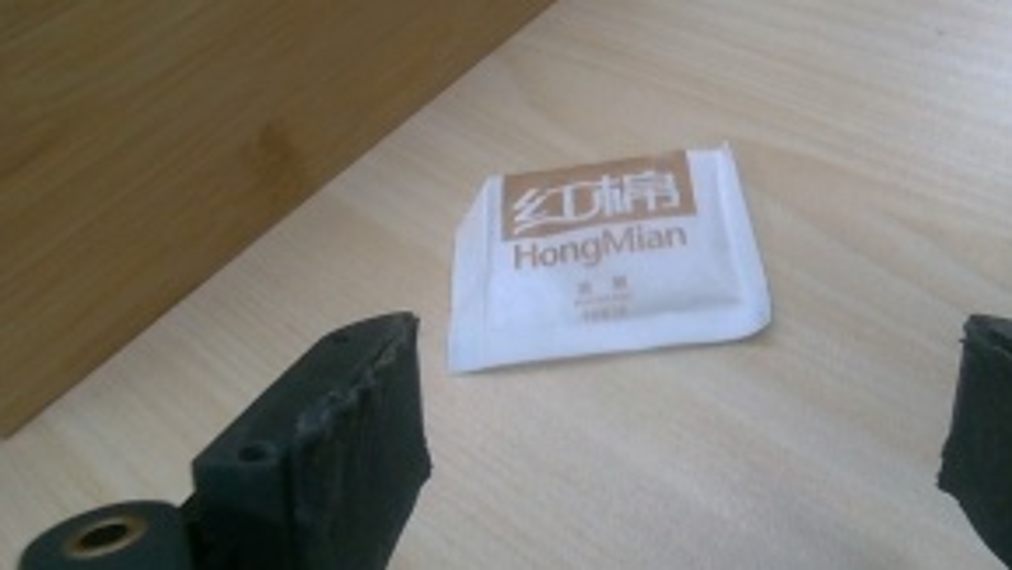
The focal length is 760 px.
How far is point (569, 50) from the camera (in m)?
0.221
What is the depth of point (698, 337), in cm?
15.7
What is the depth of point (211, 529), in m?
0.064
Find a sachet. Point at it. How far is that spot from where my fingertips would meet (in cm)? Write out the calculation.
Where the fingertips would meet: pixel (675, 349), depth ≈ 11.2 cm
Sachet: pixel (607, 260), depth ≈ 16.4 cm
Forward = object depth - fingertip depth = 16.4 - 11.2 = 5.2 cm
Right of the fingertips ≈ -1.0 cm
Down from the fingertips ≈ -1.6 cm
Straight-line distance = √(forward² + right² + down²) = √(5.2² + (-1.0)² + (-1.6)²) = 5.5 cm
